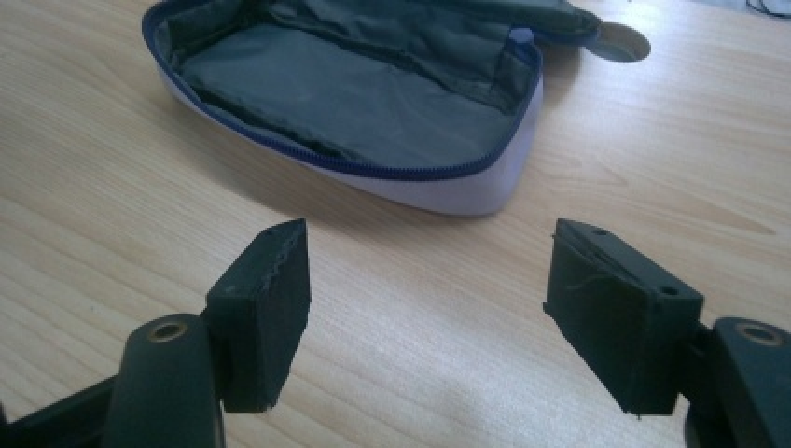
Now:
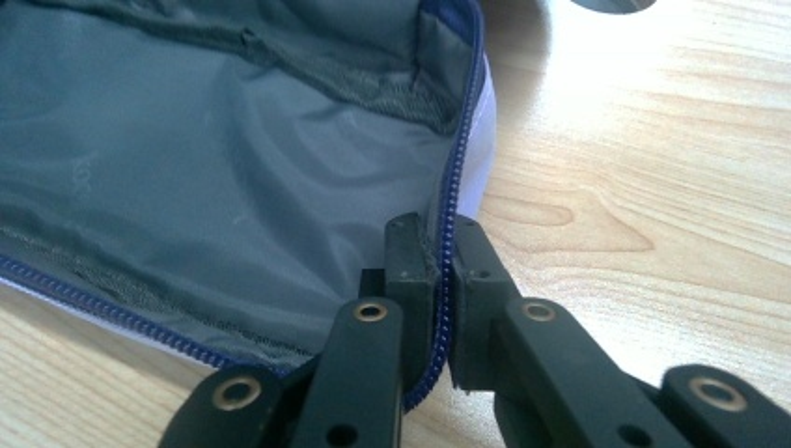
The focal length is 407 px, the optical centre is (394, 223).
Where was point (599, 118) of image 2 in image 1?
[603, 117]
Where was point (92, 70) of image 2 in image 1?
[305, 63]
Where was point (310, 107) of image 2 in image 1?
[433, 92]
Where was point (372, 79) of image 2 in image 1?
[469, 84]
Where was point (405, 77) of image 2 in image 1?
[487, 86]
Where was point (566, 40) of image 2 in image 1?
[587, 75]
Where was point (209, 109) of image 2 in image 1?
[374, 88]
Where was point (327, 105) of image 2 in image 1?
[443, 92]
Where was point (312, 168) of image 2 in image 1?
[434, 123]
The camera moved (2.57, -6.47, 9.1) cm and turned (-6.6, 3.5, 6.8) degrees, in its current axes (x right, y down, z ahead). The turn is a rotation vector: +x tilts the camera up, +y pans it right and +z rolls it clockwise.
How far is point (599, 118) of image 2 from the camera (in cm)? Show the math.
Match in image 1: (603, 117)
Lens distortion: small
Without the rotation = (603, 117) rotated by (6.6, -3.5, -6.8) degrees = (563, 46)
Parallax in y = 46 - 118 = -72 px
Pixels from centre = 46 - 223 = -177 px
Depth = (focal length * move down - pixels from centre * move ahead) / parallax = (407 * (-6.47) - (-177) * 9.1) / (-72) = (-2633.29 - (-1610.7)) / (-72) = -1022.59 / (-72) = 14.2 cm
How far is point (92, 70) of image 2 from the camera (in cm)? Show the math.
Match in image 1: (305, 63)
Lens distortion: small
Without the rotation = (305, 63) rotated by (6.6, -3.5, -6.8) degrees = (250, 17)
Parallax in x = 250 - 92 = 158 px
Pixels from centre = 250 - 394 = -144 px
Depth = (focal length * move right - pixels from centre * move ahead) / parallax = (407 * 2.57 - (-144) * 9.1) / 158 = (1045.99 - (-1310.4)) / 158 = 2356.39 / 158 = 14.9 cm
